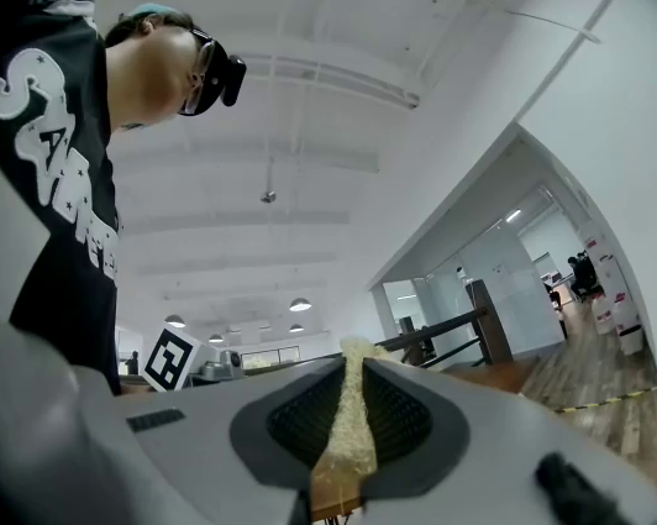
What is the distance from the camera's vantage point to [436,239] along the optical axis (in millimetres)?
3579

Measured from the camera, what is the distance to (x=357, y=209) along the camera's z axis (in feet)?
12.184

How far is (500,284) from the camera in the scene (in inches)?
97.84

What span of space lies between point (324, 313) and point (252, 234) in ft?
12.682

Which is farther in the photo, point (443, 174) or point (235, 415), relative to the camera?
point (443, 174)

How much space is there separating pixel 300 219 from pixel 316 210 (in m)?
0.373

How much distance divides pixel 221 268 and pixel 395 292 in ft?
14.018

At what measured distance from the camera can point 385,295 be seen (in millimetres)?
3867

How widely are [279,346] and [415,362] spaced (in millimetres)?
5353

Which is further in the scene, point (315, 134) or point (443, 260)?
point (443, 260)

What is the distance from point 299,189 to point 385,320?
306.0cm

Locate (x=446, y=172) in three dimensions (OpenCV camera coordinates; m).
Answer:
(1.212, -0.966, 1.589)

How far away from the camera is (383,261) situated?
2.962 metres

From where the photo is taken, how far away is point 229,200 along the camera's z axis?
3.038 metres

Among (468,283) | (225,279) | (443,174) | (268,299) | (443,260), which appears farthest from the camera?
(268,299)

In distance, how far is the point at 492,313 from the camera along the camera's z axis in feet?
4.124

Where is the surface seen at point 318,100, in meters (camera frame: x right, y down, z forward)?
(-0.187, -1.958, 1.842)

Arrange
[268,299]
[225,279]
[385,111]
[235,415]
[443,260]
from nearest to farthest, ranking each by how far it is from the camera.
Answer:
[235,415] < [385,111] < [443,260] < [225,279] < [268,299]

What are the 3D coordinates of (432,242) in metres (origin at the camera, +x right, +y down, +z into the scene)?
(2.306, -0.451, 3.688)

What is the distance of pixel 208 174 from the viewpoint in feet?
8.123

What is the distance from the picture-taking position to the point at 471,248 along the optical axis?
3092 mm

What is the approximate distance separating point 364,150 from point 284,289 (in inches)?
173.28
